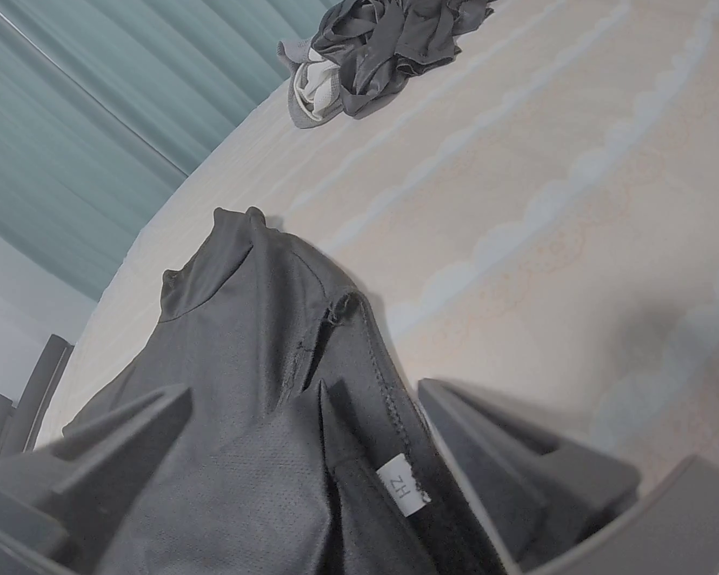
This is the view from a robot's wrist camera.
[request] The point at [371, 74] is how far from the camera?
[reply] Roughly 23.3 centimetres
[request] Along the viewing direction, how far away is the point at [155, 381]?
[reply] Roughly 21.8 centimetres
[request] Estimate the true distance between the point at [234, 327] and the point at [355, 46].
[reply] Roughly 30.6 centimetres
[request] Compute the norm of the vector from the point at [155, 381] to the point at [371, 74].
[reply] Roughly 37.0 centimetres
